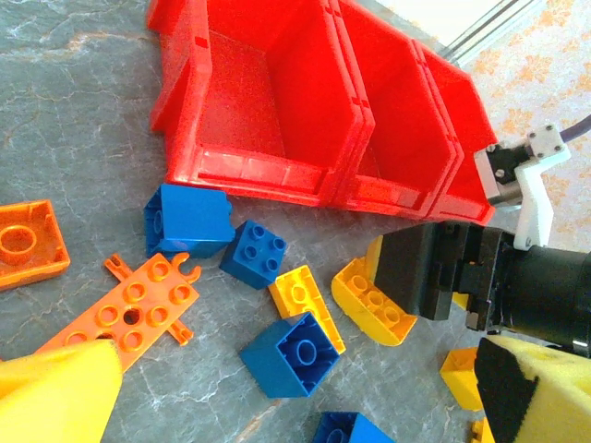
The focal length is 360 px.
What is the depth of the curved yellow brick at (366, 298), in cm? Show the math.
True size ≈ 6.5 cm
Endpoints: (342, 270), (403, 342)
Apparent size = sqrt((403 - 342)^2 + (342 - 270)^2) = 94 px
Depth = focal length * true size / apparent size = 360 * 6.5 / 94 = 24.9 cm
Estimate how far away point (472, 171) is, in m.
0.415
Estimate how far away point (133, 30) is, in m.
0.260
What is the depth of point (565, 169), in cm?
60.0
